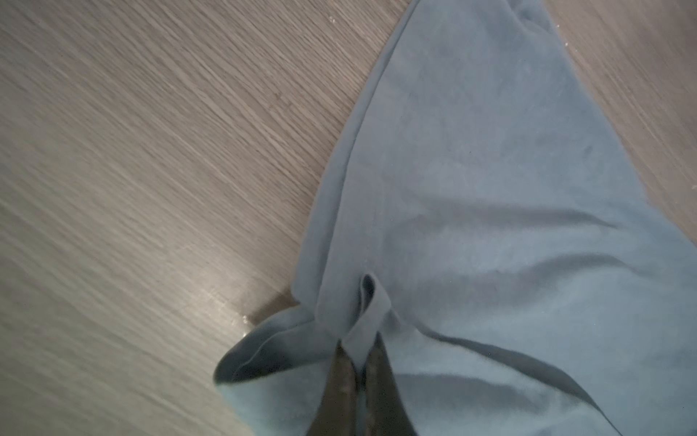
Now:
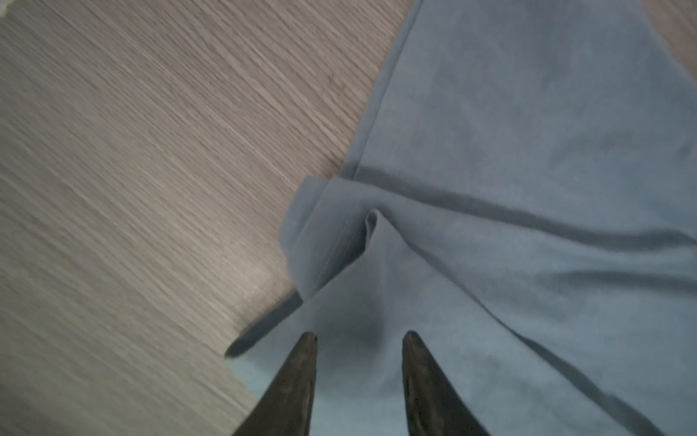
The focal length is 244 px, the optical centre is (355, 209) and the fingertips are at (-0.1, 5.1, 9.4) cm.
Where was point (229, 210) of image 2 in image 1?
[175, 216]
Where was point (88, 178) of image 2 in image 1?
[9, 184]
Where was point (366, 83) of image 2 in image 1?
[310, 102]
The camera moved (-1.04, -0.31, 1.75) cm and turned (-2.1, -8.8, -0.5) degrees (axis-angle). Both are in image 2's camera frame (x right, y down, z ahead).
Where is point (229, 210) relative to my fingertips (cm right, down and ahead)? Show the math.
Same point in image 1: (175, 216)
Lens distortion: small
With the camera's turn undone = (175, 216) rotated by (2.1, 8.8, 0.5) degrees = (227, 206)
Disparity in y = 206 − 210 = -4 px, too small to triangulate
Estimated depth ≈ 13.5 cm
Right of the camera = (x − centre x) × depth / focal length = (229 − 355) × 13.5 / 244 = -7.0 cm
Down from the camera = (y − centre y) × depth / focal length = (210 − 209) × 13.5 / 244 = 0.1 cm
Offset = (right, down, depth) − fingertips = (-7.0, 0.1, 13.5) − (-0.1, 5.1, 9.4) = (-6.9, -5.0, 4.1) cm
Would the fingertips close on that exact spot? no
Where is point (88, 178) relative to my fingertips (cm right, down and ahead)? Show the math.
Same point in image 1: (9, 184)
Lens distortion: small, but non-square pixels can throw off triangulation
Estimated depth ≈ 13.1 cm
Right of the camera ≈ -14.4 cm
Down from the camera ≈ -1.5 cm
Offset = (right, down, depth) − fingertips = (-14.4, -1.5, 13.1) − (-0.1, 5.1, 9.4) = (-14.3, -6.6, 3.7) cm
Would the fingertips close on that exact spot? no
